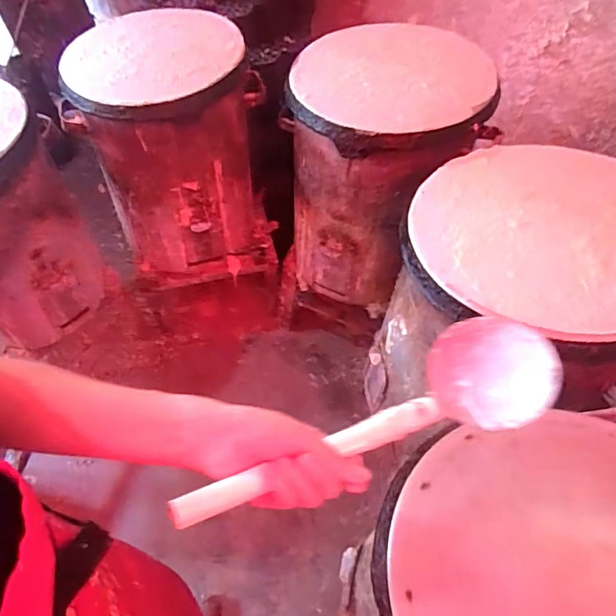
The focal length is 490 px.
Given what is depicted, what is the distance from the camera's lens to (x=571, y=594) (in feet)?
1.55

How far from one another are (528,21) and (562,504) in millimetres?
1209

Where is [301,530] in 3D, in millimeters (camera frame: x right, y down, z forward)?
(-21, 566, 1218)

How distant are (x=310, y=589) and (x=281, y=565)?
8.8 centimetres

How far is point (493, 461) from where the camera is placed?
1.791ft

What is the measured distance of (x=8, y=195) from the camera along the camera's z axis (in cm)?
85.4

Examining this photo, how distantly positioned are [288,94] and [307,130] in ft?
0.32

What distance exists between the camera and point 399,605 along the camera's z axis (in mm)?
466

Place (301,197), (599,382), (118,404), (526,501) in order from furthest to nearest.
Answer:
1. (301,197)
2. (599,382)
3. (526,501)
4. (118,404)

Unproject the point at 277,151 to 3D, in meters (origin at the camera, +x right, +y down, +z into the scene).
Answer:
(-0.091, -0.429, 1.358)

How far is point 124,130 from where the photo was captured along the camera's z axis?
0.94 meters

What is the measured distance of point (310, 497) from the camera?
1.177 ft

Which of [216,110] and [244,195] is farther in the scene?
[244,195]

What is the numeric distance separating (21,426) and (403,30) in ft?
3.58

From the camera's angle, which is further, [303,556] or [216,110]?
[303,556]

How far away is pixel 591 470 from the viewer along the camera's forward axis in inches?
21.64

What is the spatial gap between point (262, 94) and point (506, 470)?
0.94 meters

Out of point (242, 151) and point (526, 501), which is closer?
point (526, 501)

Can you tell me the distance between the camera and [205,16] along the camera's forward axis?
1.08 meters

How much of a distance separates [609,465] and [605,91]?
3.580 ft

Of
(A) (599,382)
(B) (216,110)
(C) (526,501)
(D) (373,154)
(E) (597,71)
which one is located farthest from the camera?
(E) (597,71)

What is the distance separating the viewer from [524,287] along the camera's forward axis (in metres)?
0.68

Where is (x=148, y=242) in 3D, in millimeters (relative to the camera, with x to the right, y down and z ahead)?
(-408, -168, 1199)
